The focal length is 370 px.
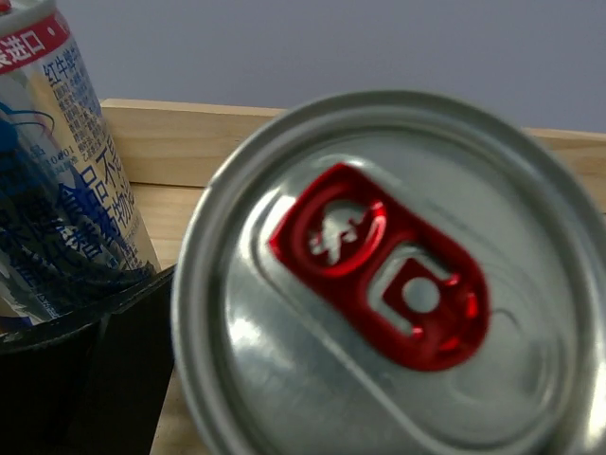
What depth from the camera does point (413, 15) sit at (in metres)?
0.323

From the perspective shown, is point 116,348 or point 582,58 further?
point 582,58

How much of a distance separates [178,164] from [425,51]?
256mm

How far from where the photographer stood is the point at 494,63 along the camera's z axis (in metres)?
0.349

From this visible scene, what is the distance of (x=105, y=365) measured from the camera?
86 mm

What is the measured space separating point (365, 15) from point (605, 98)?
258 millimetres

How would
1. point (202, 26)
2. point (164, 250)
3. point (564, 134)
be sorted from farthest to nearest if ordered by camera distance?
1. point (202, 26)
2. point (564, 134)
3. point (164, 250)

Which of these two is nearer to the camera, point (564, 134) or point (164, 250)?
point (164, 250)

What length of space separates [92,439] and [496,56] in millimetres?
407

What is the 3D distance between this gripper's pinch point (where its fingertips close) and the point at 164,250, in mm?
89

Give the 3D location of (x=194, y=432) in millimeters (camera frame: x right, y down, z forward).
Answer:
(-41, 78, 141)

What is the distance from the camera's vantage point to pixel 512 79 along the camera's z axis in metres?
0.358

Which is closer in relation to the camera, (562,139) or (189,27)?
(562,139)

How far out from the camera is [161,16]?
0.326 meters

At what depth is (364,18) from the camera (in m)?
0.326

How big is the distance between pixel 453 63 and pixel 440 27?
1.44 inches

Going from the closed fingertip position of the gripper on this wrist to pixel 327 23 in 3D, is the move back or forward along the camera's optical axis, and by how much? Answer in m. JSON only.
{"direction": "forward", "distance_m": 0.180}

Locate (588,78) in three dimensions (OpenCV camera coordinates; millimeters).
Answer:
(278, -147, 356)

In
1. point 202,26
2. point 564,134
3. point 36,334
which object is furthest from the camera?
point 202,26

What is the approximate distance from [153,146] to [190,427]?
0.523 ft

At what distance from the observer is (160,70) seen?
35.5 centimetres

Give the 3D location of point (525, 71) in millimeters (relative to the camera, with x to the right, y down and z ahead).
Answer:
(216, -152, 353)

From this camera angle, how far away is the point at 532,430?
2.31 inches

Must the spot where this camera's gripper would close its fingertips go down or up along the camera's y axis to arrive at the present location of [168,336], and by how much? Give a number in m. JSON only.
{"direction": "down", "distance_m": 0.018}

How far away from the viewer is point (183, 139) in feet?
0.730

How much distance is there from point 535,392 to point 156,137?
222mm

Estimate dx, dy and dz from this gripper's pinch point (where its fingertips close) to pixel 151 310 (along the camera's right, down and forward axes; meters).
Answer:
(-0.040, 0.007, -0.038)
